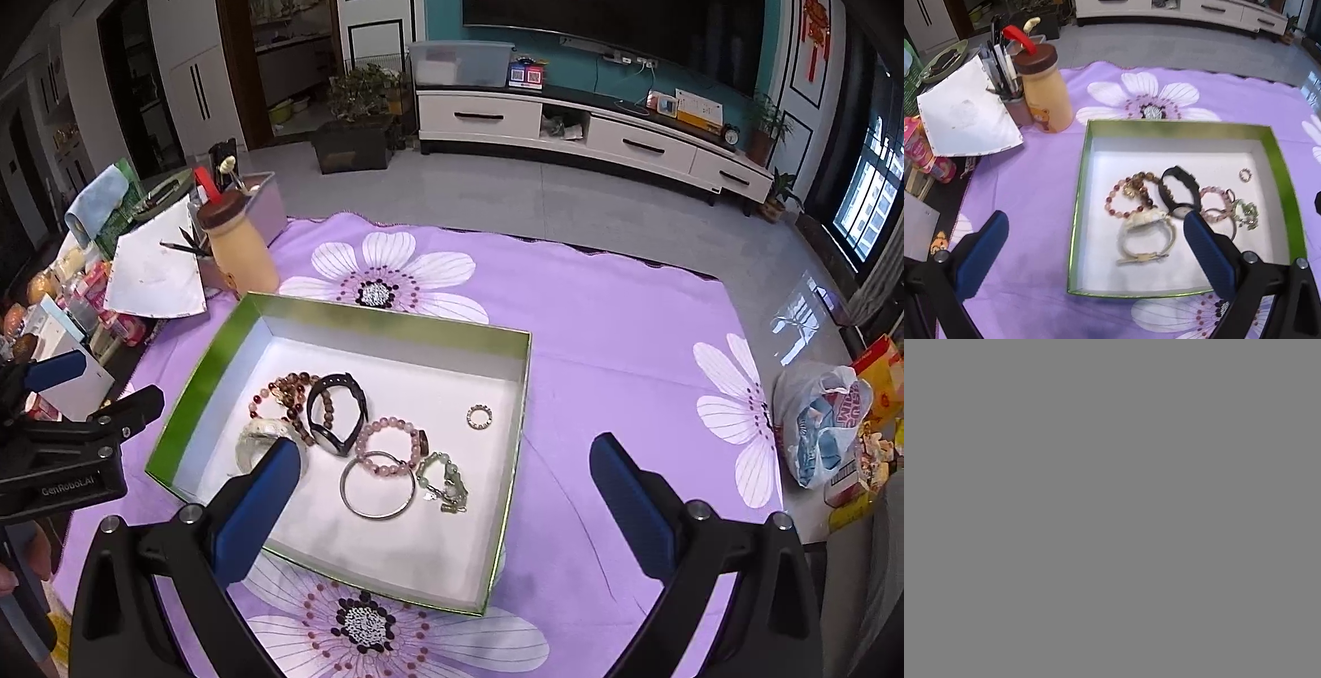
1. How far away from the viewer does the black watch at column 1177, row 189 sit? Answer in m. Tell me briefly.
Around 0.29 m.
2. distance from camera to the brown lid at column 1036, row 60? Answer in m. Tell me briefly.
Around 0.24 m.
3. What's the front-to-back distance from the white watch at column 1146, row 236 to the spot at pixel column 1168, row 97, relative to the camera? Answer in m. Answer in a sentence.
The spot at pixel column 1168, row 97 is farther by 0.13 m.
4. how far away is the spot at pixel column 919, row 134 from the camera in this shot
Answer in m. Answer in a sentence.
The spot at pixel column 919, row 134 sits about 0.22 m away.
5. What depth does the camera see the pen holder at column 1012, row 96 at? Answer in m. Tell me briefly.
About 0.31 m.
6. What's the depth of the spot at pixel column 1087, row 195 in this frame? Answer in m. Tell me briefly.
0.27 m, roughly.
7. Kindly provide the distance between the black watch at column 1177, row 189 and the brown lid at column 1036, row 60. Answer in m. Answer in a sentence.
I'd say 0.26 m.
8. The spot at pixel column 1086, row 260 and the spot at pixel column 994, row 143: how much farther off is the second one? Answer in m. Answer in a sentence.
It's 0.04 m deeper.
